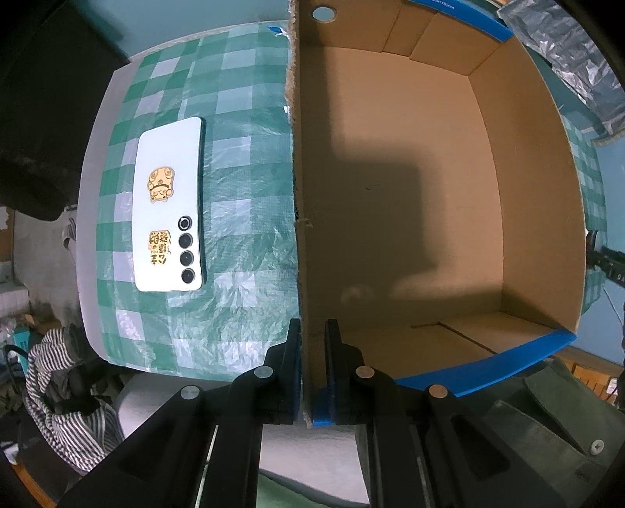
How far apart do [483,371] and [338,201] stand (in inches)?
6.40

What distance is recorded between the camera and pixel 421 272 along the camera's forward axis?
7.80 inches

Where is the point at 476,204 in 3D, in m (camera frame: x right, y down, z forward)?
(0.170, -0.059, 0.198)

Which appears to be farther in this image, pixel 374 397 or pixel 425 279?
pixel 425 279

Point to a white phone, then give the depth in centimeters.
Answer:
(169, 207), 18.1 centimeters

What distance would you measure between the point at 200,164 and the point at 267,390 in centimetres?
19.2

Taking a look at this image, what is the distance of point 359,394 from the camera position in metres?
0.07

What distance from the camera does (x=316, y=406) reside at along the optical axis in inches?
3.63

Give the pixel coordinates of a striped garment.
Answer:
[47,361]

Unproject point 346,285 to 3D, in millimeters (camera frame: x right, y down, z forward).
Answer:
(29, 18, 195)

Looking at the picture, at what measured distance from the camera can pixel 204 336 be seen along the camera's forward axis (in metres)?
0.19

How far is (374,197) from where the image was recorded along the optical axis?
193 millimetres

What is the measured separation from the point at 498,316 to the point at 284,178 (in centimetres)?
25.2

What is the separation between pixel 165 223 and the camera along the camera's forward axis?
0.18 meters

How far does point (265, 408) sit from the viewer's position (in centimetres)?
6.5

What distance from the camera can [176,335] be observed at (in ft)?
0.63

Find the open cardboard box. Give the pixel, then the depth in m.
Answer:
(409, 195), 0.194 m

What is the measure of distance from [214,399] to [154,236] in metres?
0.17

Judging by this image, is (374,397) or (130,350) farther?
(130,350)
